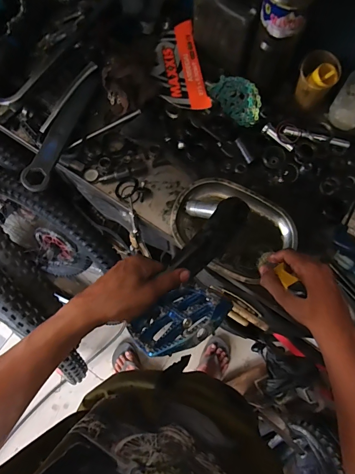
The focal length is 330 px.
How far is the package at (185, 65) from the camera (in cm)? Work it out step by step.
Edge pixels: (180, 22), (201, 110)
Real size ~ 18.1 cm
Apparent size = sqrt((201 - 180)**2 + (110 - 22)**2) = 90 px
Distance from the camera = focal length * real size / apparent size = 330 * 18.1 / 90 = 66.4 cm
